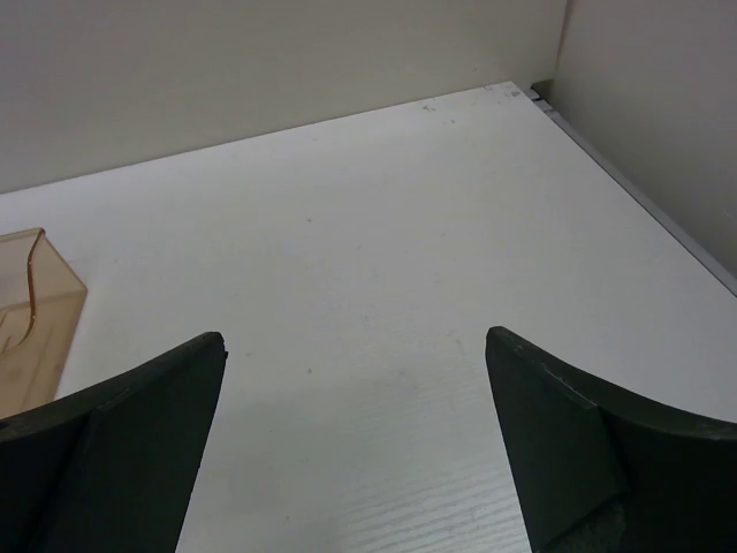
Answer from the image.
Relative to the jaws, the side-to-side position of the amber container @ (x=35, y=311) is 27 centimetres left.
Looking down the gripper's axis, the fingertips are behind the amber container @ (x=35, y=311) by 13 centimetres.
